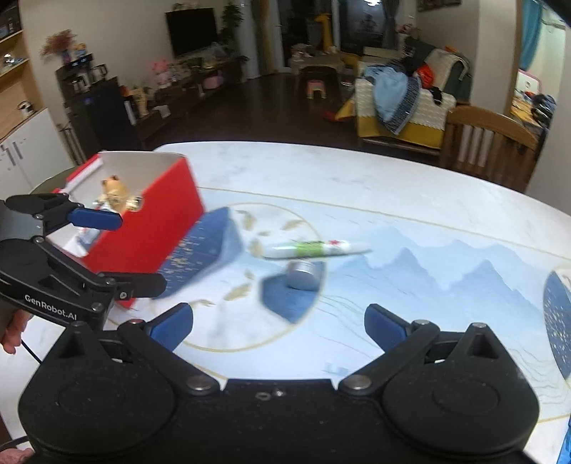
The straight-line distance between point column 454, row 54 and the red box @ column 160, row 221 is 2183 mm.
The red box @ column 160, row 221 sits 344 mm from the camera.
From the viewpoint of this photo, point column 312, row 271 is 293 mm away.
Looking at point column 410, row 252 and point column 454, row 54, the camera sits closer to point column 410, row 252.
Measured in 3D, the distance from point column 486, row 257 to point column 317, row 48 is 4810 mm.
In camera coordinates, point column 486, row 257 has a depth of 312 mm.
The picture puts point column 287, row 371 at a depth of 252 mm.
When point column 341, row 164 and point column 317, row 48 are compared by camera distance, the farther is point column 317, row 48.
